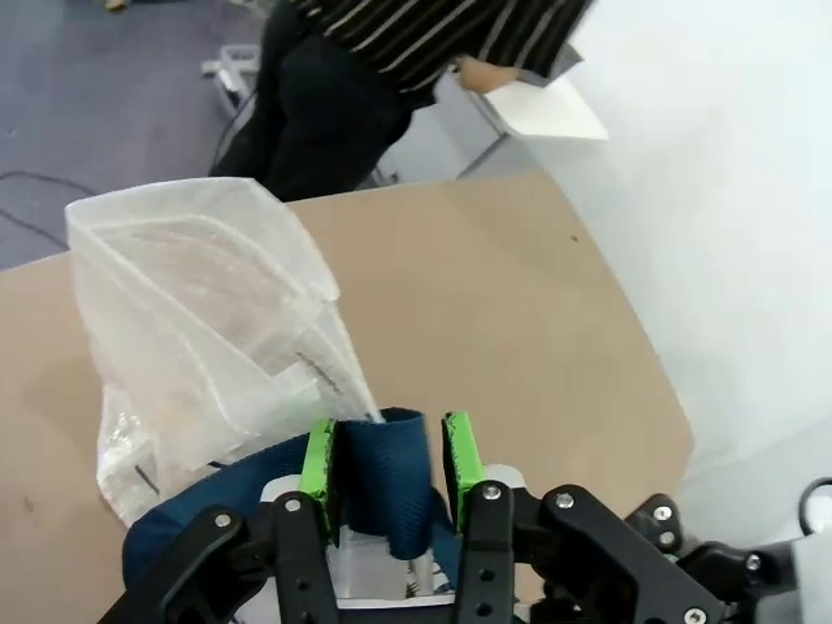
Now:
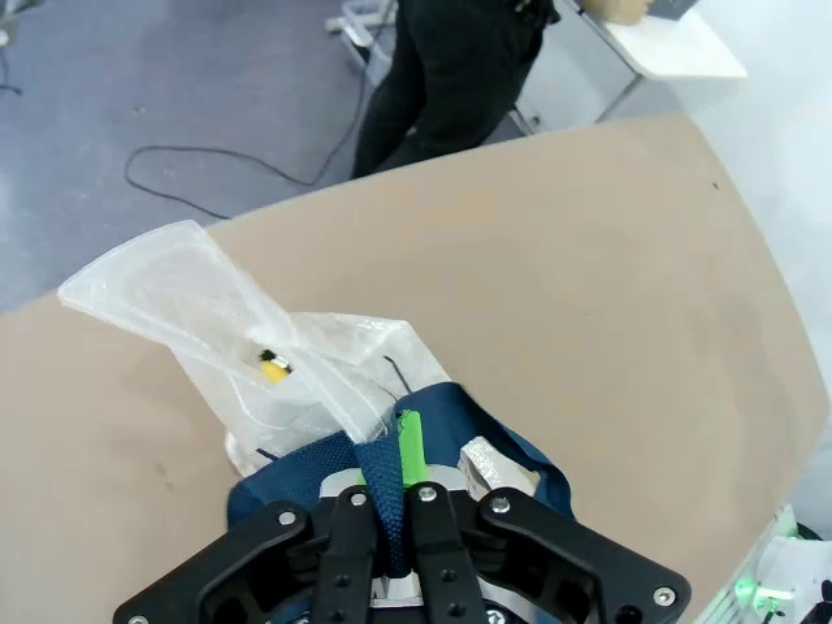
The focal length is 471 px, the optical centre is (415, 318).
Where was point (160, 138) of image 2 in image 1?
[27, 165]
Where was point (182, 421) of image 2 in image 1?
[51, 453]
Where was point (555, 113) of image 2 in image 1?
[415, 171]
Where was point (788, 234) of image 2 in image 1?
[641, 286]
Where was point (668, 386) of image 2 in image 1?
[536, 422]
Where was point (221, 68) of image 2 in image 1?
[95, 99]
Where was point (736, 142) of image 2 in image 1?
[592, 201]
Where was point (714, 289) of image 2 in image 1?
[574, 332]
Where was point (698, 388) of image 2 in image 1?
[565, 423]
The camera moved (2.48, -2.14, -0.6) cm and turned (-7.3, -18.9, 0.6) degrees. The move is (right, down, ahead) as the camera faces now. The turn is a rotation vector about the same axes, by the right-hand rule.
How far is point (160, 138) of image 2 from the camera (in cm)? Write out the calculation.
Same point in image 1: (27, 165)
Lens distortion: too large to triangulate
Estimated depth ≈ 136.3 cm
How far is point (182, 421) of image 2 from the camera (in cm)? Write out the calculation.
Same point in image 1: (51, 453)
Lens distortion: too large to triangulate
Estimated depth ≈ 32.4 cm
